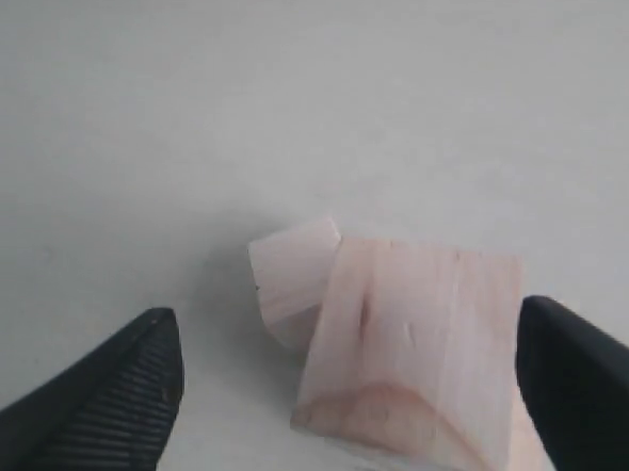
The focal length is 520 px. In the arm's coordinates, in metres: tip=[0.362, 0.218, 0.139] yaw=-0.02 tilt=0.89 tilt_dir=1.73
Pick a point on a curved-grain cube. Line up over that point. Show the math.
Curved-grain cube: pixel (412, 344)
Going straight down, the gripper lands at: (367, 370)
Offset right in the image ≈ 0.013 m
Offset up in the image ≈ 0.006 m
Image right, in the arm's axes = (cos(yaw), sin(yaw)) = (cos(-0.02), sin(-0.02)) = (1.000, -0.020)
Image up, in the arm's axes = (-sin(yaw), cos(yaw)) = (0.020, 1.000)
Move = offset right * image right + offset up * image up = 0.013 * (1.000, -0.020) + 0.006 * (0.020, 1.000) = (0.013, 0.006) m
New position = tip + move = (0.362, 0.218) + (0.013, 0.006) = (0.375, 0.224) m
Distance to move = sqrt(0.013^2 + 0.006^2) = 0.014 m
Lined up before moving (within 0.02 m)? 0.014 < 0.02, so yes
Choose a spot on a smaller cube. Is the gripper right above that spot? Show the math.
Smaller cube: pixel (290, 274)
Going straight down, the gripper lands at: (367, 370)
Offset right in the image ≈ -0.052 m
Offset up in the image ≈ 0.066 m
Image right, in the arm's axes = (cos(yaw), sin(yaw)) = (cos(-0.02), sin(-0.02)) = (1.000, -0.020)
Image up, in the arm's axes = (-sin(yaw), cos(yaw)) = (0.020, 1.000)
Move = offset right * image right + offset up * image up = -0.052 * (1.000, -0.020) + 0.066 * (0.020, 1.000) = (-0.051, 0.067) m
New position = tip + move = (0.362, 0.218) + (-0.051, 0.067) = (0.311, 0.285) m
Distance to move = sqrt((-0.051)^2 + 0.067^2) = 0.084 m
Lined up (within 0.02 m)? 0.084 >= 0.02, so no
